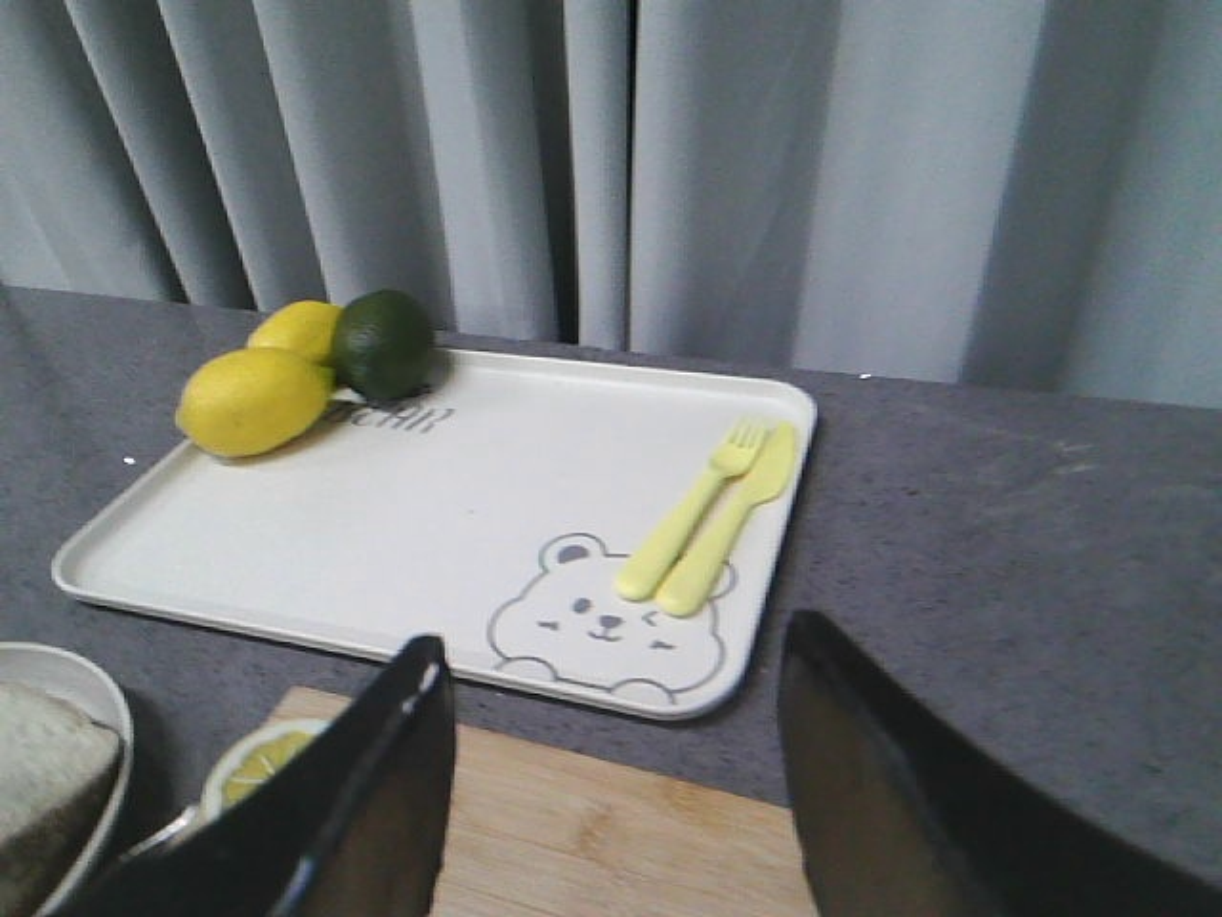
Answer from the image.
Now determine: the wooden cutting board or the lime @ 384,339, which is farther from the camera? Answer: the lime
Am I right that the lime @ 384,339 is wider than 3 cm? Answer: yes
